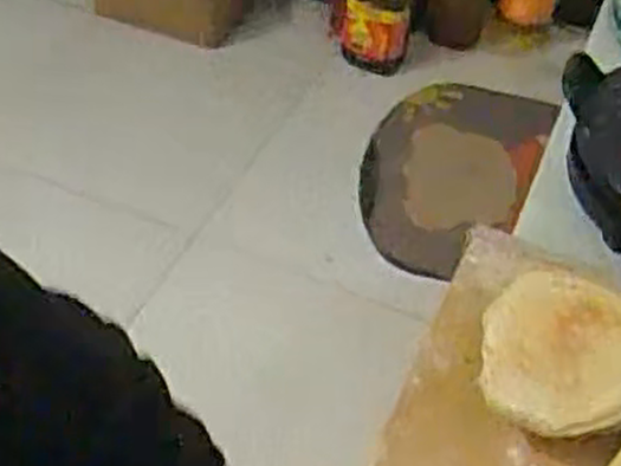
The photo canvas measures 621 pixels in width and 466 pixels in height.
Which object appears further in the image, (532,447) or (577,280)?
(577,280)

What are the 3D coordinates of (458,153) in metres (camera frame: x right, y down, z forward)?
(0.351, -0.190, 2.231)

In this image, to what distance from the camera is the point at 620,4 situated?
1.10 m

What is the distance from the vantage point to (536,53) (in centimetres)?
247.0

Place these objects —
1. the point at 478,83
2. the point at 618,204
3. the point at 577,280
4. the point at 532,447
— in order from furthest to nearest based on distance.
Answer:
the point at 478,83
the point at 618,204
the point at 577,280
the point at 532,447

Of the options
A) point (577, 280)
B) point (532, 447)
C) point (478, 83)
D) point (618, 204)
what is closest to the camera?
point (532, 447)

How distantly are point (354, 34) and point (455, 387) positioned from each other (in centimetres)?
181.6

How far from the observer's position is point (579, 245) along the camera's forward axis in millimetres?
908

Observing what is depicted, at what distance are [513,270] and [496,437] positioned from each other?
166 millimetres

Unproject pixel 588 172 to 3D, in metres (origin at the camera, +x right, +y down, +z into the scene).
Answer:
(0.267, -0.058, 0.895)

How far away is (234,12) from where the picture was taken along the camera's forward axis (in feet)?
8.13

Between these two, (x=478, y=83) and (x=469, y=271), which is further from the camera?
(x=478, y=83)

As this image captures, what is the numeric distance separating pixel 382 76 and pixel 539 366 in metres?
1.84

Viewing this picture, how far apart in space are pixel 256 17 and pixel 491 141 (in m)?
0.74

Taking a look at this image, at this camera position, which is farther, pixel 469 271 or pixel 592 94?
pixel 592 94

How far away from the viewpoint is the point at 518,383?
674 mm

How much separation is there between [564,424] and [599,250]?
0.949 feet

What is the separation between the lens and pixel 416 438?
2.265 feet

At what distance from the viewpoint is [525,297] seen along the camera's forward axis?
2.446 feet

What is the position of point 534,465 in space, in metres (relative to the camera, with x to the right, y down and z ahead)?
(0.160, 0.165, 0.679)

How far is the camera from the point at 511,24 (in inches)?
96.22

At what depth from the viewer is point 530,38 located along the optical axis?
246.0 centimetres

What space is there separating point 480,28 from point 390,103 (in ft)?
1.08
